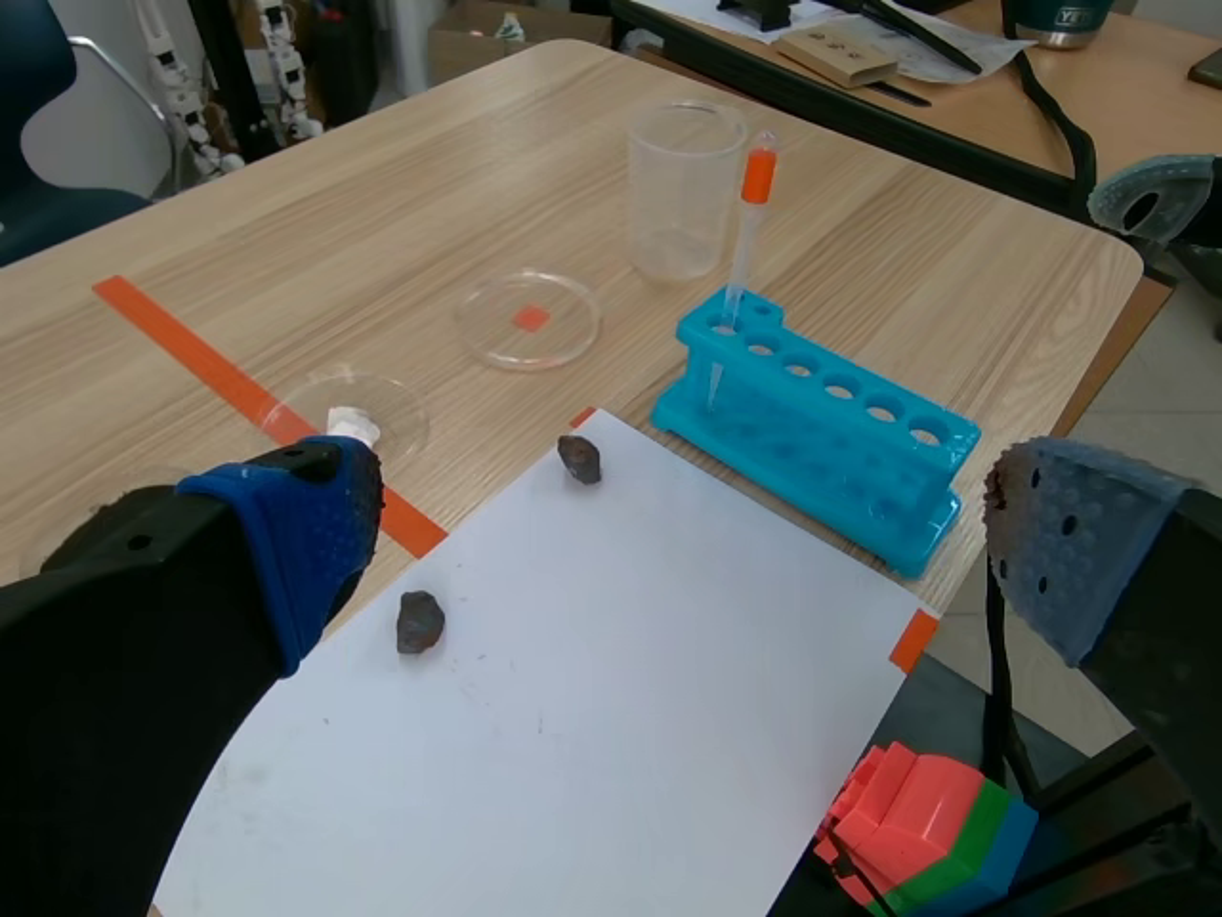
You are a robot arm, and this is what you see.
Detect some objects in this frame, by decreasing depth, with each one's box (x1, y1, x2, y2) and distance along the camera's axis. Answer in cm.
- white paper sheet: [827, 8, 1035, 84], 83.0 cm
- cardboard box: [773, 23, 897, 88], 82.5 cm
- clear petri dish: [454, 269, 601, 371], 48.1 cm
- clear plastic cup: [628, 101, 747, 281], 43.9 cm
- clear petri dish: [262, 369, 428, 462], 42.8 cm
- white chunk: [327, 407, 380, 449], 40.1 cm
- dark brown rock: [558, 436, 601, 485], 38.3 cm
- clear petri dish: [17, 466, 193, 579], 37.9 cm
- blue test tube rack: [651, 290, 980, 577], 36.3 cm
- white paper sheet: [157, 413, 918, 917], 32.4 cm
- plastic pipette: [706, 132, 777, 411], 32.0 cm
- dark brown rock: [397, 590, 445, 655], 31.9 cm

